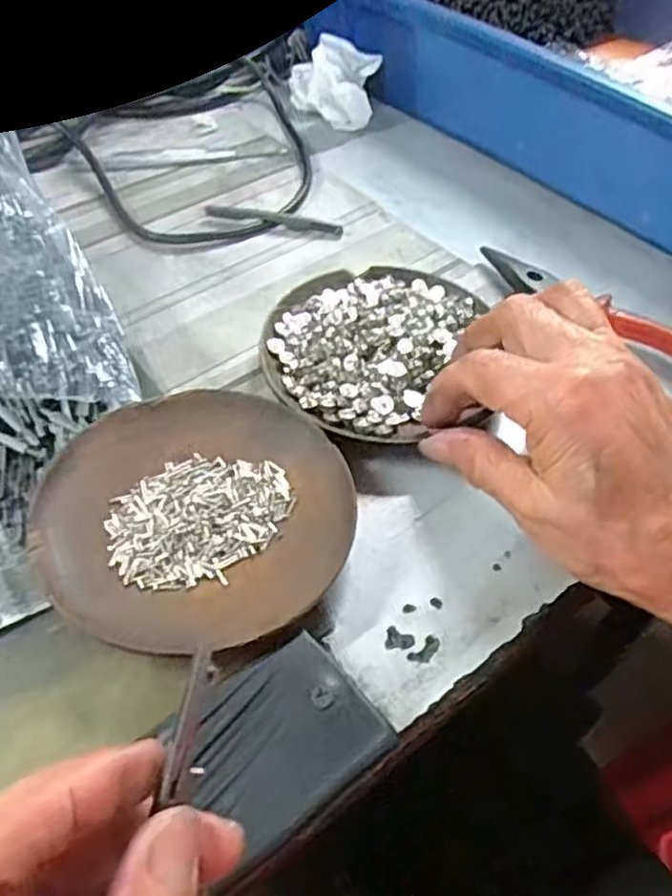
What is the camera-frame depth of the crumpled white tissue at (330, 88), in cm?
48.5
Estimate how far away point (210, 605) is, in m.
0.258
